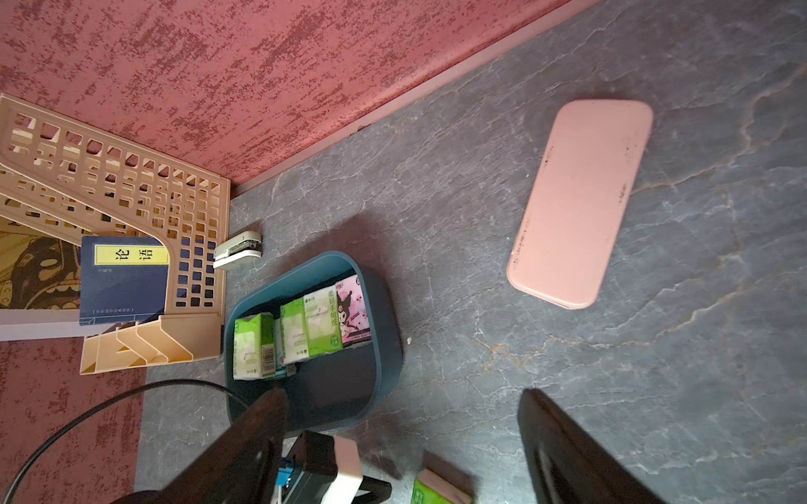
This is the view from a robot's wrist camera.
How far from the tips of my gripper is the green packet near <320, 301>?
[a] 71.2 cm [b] 44.6 cm [c] 113.6 cm [d] 28.0 cm
-> d
Does the pink packet near <354, 322> lie left or right of the jaws?
[a] left [b] right
-> a
how far till the fingertips are even with the pink packet near <354, 322>
[a] 9.9 cm [b] 18.8 cm
-> b
